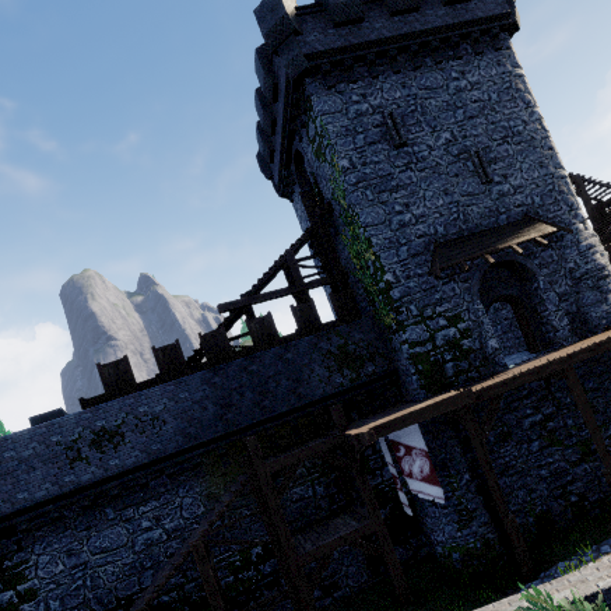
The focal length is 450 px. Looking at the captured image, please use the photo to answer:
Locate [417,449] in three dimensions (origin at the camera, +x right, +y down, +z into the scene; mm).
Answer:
(3551, 4599, 13550)

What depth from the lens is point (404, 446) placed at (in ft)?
44.3

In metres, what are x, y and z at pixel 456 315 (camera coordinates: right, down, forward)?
(6.04, 0.46, 17.58)

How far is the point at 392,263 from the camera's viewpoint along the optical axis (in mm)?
17857

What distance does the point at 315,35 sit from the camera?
19421mm

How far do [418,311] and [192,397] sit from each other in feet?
30.9

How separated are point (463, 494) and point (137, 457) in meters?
11.8

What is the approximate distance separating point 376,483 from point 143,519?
362 inches

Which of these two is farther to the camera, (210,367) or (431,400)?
(210,367)

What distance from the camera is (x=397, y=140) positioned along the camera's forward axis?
19002 millimetres

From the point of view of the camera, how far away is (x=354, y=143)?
18983mm

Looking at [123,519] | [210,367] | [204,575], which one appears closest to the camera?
[204,575]

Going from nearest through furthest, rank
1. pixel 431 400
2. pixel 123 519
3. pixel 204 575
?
pixel 204 575
pixel 431 400
pixel 123 519

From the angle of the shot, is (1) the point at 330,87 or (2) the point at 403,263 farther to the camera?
(1) the point at 330,87

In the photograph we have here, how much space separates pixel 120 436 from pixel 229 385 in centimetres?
430

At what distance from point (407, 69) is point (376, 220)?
7.01 metres

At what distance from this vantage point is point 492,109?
20117 mm

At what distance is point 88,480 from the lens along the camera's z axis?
15.7 m

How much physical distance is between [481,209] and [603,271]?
587 centimetres

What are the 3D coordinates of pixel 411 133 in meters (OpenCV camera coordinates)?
(4.47, -7.02, 19.39)

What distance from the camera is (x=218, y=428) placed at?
16977 millimetres

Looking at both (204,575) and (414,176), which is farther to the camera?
(414,176)

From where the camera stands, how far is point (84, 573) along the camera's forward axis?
15260 millimetres
